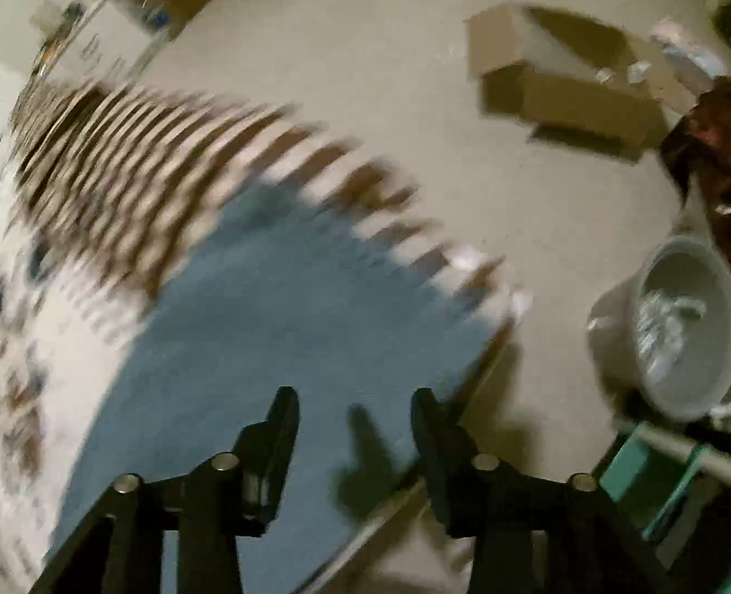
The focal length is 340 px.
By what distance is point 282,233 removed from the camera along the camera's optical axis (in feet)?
0.730

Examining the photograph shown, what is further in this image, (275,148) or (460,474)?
(275,148)

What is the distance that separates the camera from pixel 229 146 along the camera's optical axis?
0.256 metres

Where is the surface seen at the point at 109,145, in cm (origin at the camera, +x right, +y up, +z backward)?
(-31.7, 19.4, -30.3)

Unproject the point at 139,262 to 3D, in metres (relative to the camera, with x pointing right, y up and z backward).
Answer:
(-0.198, 0.032, -0.249)

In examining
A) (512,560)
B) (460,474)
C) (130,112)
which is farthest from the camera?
(130,112)

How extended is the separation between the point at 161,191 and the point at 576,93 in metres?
0.703

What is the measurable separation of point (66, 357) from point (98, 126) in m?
0.320

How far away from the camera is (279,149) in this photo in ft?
0.853

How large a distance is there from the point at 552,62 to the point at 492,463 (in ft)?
2.463

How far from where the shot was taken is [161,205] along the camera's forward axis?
0.827ft

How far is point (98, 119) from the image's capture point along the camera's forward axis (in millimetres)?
323

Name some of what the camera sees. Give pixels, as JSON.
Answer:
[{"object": "pants", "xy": [267, 332]}, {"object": "white bucket", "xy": [688, 321]}]

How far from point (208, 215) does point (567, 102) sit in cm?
68.1

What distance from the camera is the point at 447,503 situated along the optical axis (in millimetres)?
67

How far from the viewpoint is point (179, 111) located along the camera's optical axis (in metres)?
0.296

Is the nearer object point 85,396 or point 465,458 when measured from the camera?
point 465,458

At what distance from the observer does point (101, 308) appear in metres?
0.257
